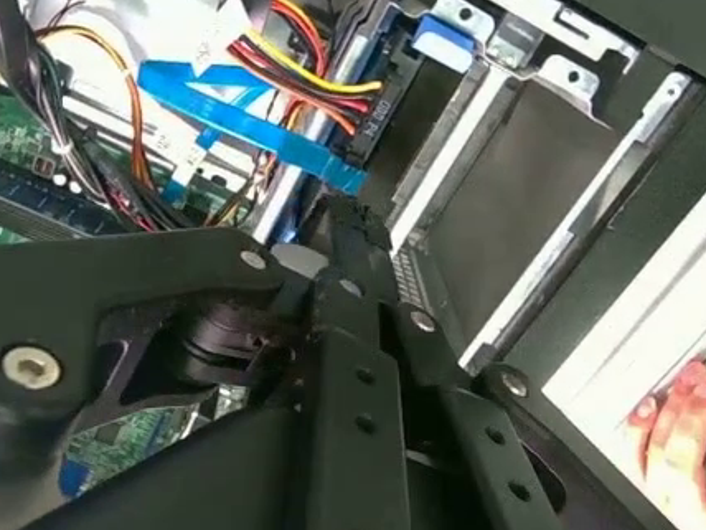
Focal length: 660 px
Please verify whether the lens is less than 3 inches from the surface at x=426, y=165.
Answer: No
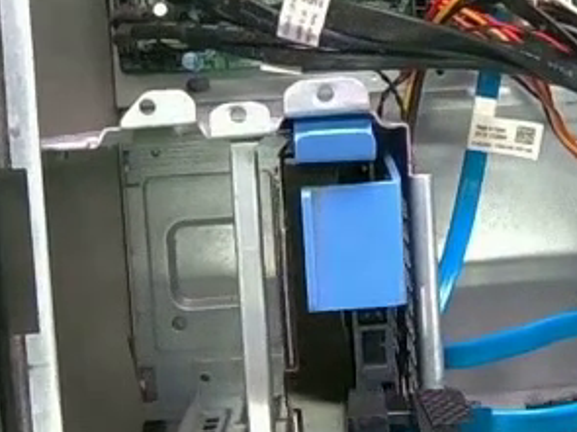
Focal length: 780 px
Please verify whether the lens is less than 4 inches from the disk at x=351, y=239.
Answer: No
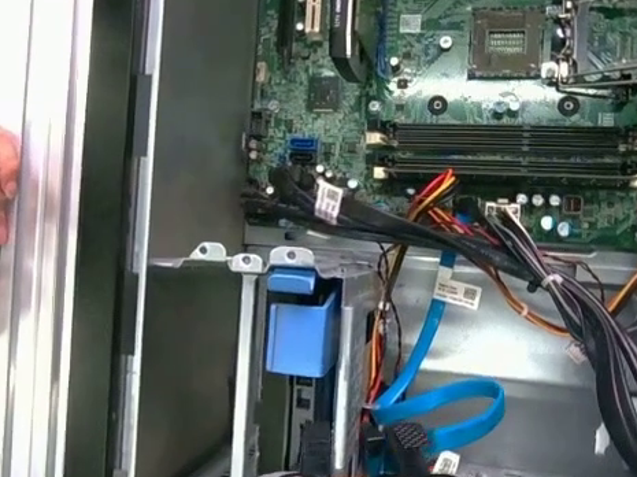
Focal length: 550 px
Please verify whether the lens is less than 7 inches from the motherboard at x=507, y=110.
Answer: No
